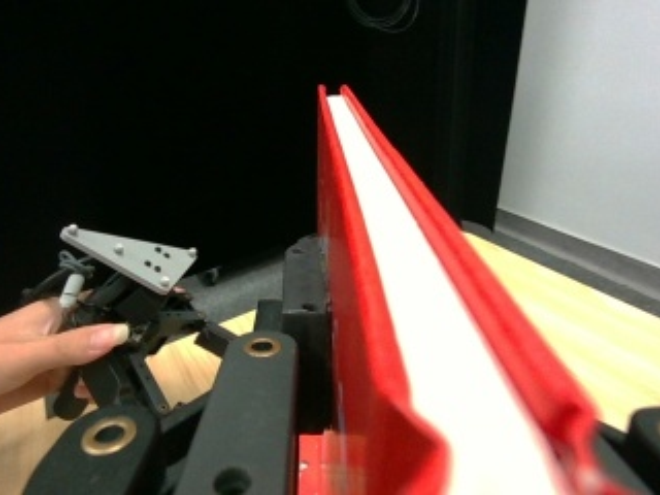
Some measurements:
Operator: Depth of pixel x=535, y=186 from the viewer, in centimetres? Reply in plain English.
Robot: Relative to the camera, pixel x=535, y=186 sits at a depth of 169.0 cm.
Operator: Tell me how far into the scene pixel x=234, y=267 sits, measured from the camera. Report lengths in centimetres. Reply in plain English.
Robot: Along the camera's viewing axis, pixel x=234, y=267 is 172.0 cm out.
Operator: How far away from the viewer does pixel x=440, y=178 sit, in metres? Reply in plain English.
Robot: The z-distance from the camera to pixel x=440, y=178 is 1.603 m.
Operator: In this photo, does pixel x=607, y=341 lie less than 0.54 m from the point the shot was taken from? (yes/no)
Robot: Yes
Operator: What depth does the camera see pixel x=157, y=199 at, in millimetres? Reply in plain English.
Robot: The z-distance from the camera to pixel x=157, y=199 is 1256 mm.
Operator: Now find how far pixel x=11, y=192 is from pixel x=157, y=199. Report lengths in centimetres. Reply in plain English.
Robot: The estimated distance from pixel x=11, y=192 to pixel x=157, y=199 is 35.5 cm.
